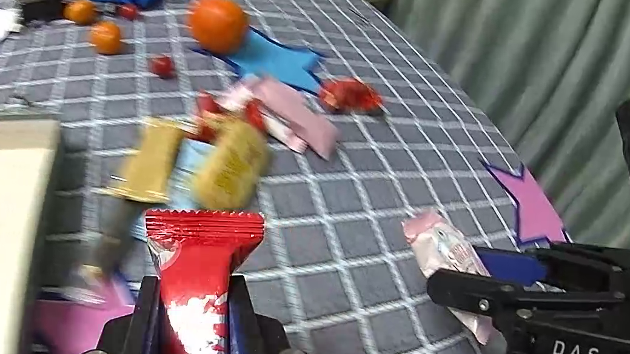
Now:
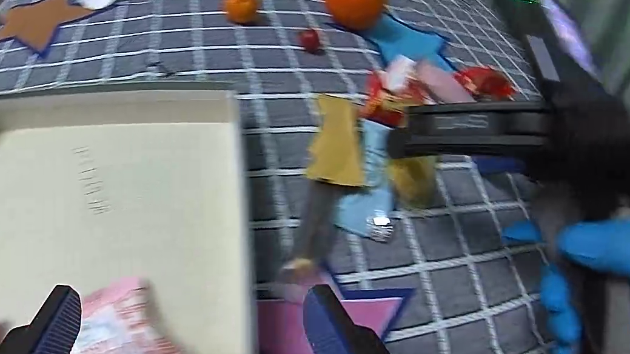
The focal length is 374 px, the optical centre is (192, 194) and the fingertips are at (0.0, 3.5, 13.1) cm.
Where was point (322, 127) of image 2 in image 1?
[141, 149]
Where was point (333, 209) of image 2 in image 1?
[134, 223]
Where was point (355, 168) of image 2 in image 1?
[160, 186]
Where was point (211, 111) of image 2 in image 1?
[35, 138]
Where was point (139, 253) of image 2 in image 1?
out of view
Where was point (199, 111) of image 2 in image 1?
[27, 139]
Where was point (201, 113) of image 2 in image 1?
[27, 140]
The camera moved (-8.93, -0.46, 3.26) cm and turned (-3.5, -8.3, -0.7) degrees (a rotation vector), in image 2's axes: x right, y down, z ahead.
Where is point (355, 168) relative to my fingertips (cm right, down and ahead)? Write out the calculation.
Same point in image 1: (160, 186)
Lens distortion: too large to triangulate
Depth by eye ≈ 22.0 cm
Right of the camera ≈ 10.3 cm
Down from the camera ≈ -1.6 cm
Offset = (right, down, depth) - fingertips = (10.3, -1.6, 22.0) - (0.0, 3.5, 13.1) = (10.3, -5.1, 8.9) cm
Between the fingers? no
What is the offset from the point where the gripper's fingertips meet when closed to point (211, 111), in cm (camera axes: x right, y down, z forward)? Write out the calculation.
Same point in image 1: (35, 138)
Lens distortion: too large to triangulate
Depth by eye ≈ 26.1 cm
Right of the camera = (x - centre x) × depth / focal length = (211 - 192) × 26.1 / 374 = 1.3 cm
Down from the camera = (y - centre y) × depth / focal length = (111 - 194) × 26.1 / 374 = -5.8 cm
Offset = (right, down, depth) - fingertips = (1.3, -5.8, 26.1) - (0.0, 3.5, 13.1) = (1.3, -9.3, 13.0) cm
Between the fingers? no
